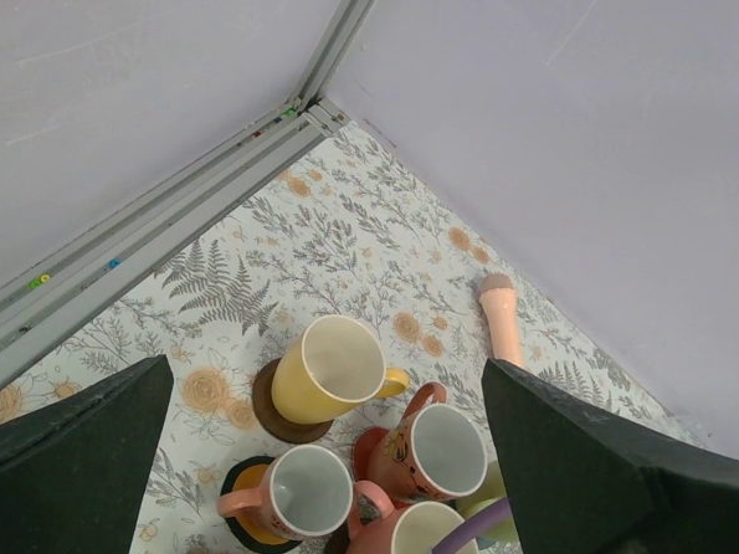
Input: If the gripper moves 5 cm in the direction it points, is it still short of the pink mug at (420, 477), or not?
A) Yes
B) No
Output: A)
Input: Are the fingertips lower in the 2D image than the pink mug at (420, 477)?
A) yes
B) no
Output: B)
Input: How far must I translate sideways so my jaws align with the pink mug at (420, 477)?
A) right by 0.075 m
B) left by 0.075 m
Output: A)
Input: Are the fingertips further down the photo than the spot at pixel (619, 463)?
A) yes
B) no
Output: B)
